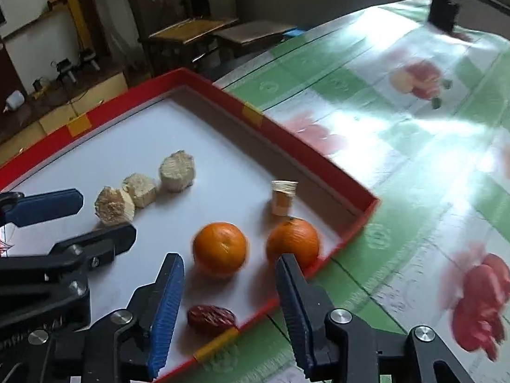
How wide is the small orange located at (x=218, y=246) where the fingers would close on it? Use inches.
That'd be about 1.2 in.
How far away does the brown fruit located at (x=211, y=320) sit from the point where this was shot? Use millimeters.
141 mm, roughly.
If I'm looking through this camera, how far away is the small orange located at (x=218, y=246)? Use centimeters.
Around 15.8 cm.
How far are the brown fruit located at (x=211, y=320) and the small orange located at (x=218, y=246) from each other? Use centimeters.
I'd say 4.1 cm.
